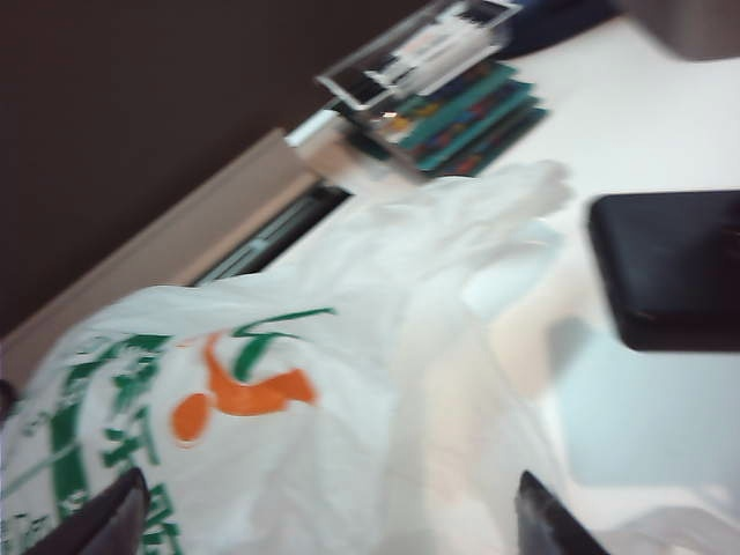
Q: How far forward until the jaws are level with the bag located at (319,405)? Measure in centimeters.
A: 3.6
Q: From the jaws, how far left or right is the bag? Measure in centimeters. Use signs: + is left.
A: 0.6
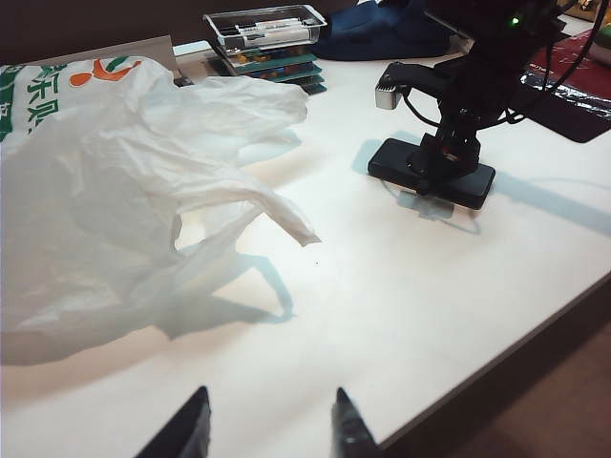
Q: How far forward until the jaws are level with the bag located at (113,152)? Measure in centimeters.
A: 19.7
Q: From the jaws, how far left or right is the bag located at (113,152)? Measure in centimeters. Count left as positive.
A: 11.9
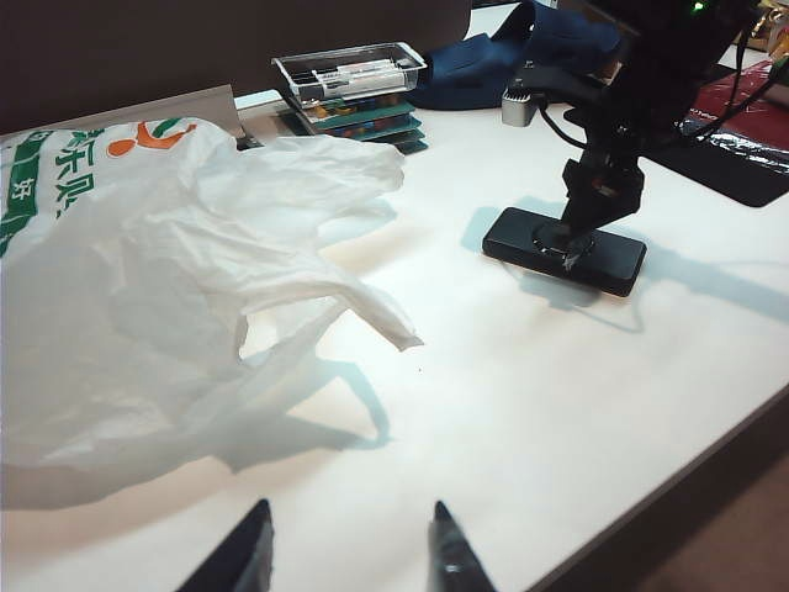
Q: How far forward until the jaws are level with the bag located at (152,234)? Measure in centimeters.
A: 19.9
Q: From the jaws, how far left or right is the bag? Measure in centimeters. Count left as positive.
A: 12.1
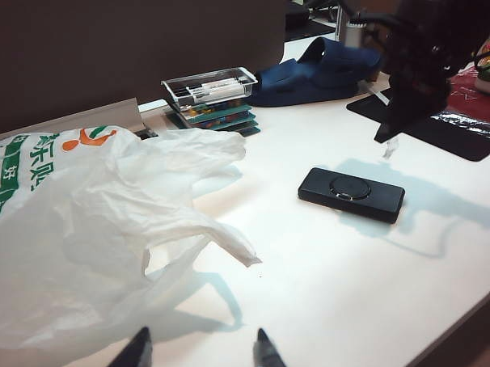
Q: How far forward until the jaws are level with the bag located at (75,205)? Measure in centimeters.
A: 20.2
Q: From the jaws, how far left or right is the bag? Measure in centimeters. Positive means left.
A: 13.0
